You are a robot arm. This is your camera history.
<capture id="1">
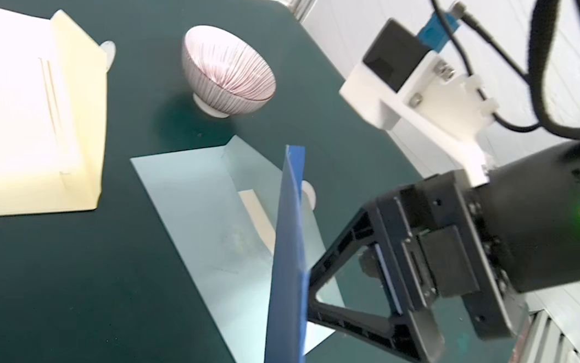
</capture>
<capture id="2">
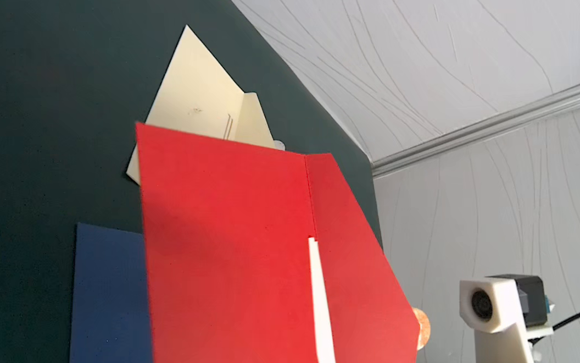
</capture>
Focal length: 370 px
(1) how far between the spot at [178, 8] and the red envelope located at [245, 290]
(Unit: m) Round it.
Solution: Around 0.39 meters.
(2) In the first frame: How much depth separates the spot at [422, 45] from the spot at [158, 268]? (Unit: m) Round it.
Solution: Around 0.10 meters.
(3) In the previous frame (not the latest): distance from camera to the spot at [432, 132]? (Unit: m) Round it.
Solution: Around 0.18 meters.
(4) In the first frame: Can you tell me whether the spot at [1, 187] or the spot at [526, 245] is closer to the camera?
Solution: The spot at [526, 245].
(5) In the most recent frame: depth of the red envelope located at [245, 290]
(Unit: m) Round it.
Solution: Around 0.16 meters.
